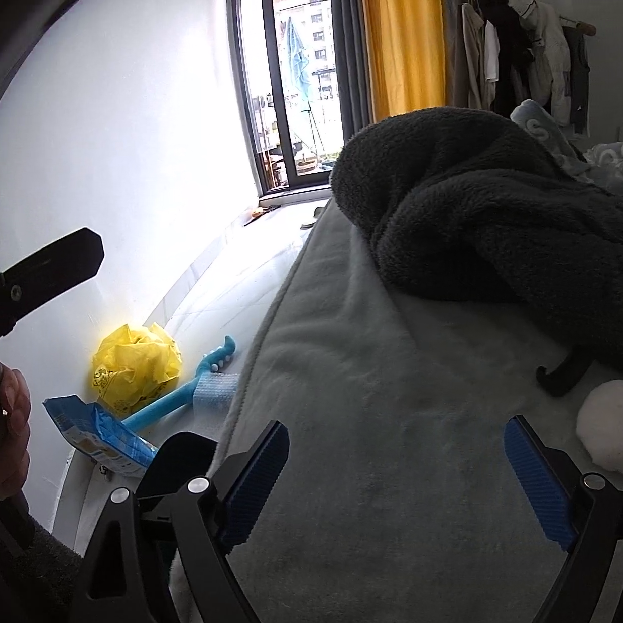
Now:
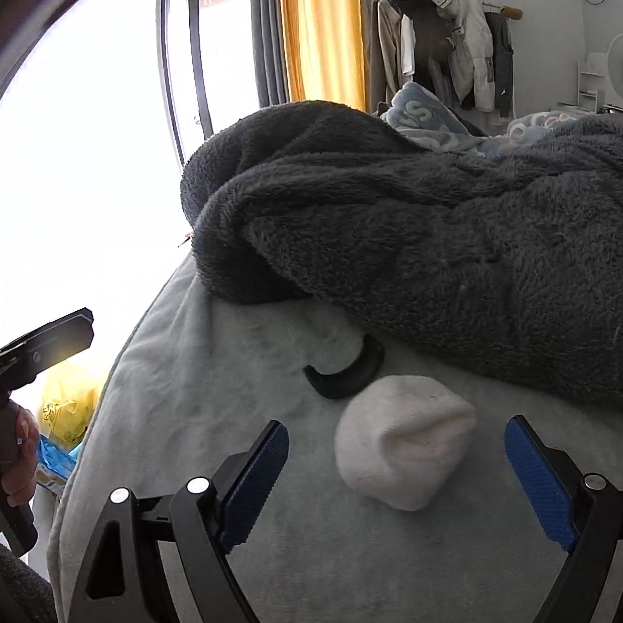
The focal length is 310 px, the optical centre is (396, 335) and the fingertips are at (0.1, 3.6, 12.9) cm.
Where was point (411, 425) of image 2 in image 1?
out of view
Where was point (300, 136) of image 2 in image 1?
[491, 148]
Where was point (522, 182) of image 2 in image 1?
out of view
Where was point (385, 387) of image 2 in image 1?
out of view
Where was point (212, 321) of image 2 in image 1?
[401, 312]
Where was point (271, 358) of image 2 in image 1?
[484, 356]
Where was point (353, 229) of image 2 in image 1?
[580, 257]
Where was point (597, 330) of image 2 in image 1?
out of view
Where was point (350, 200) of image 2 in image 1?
[570, 228]
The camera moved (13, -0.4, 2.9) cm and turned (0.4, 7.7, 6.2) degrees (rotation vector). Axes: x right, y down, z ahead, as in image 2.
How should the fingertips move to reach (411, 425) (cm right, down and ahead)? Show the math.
Match in image 1: out of view, so can't triangulate
Depth ≈ 11.8 cm
Right of the camera = (x − centre x) × depth ÷ focal length = (411 − 396) × 11.8 ÷ 310 = 0.6 cm
Down from the camera = (y − centre y) × depth ÷ focal length = (425 − 335) × 11.8 ÷ 310 = 3.4 cm
Offset = (right, down, depth) − fingertips = (0.6, 3.4, 11.8) − (0.1, 3.6, 12.9) = (0.5, -0.2, -1.1) cm
Would the fingertips close on that exact spot? yes
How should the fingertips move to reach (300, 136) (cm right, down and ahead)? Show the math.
Match in image 1: (491, 148)
Lens distortion: too large to triangulate
Depth ≈ 23.9 cm
Right of the camera ≈ -9.1 cm
Down from the camera ≈ -18.9 cm
Offset = (right, down, depth) − fingertips = (-9.1, -18.9, 23.9) − (0.1, 3.6, 12.9) = (-9.2, -22.5, 11.0) cm
Would the fingertips close on that exact spot? no
